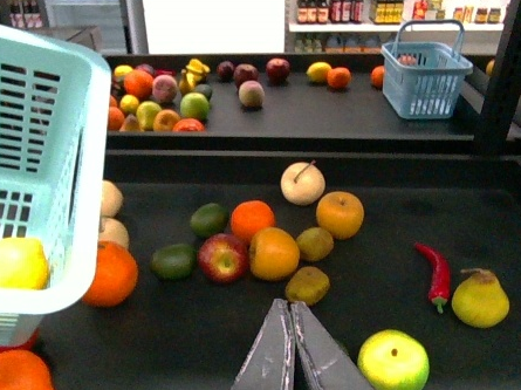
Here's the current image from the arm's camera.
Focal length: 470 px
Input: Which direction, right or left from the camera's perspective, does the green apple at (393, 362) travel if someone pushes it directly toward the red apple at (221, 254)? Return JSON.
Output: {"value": "left"}
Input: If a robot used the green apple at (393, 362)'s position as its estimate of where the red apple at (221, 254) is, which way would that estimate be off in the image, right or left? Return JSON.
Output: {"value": "right"}
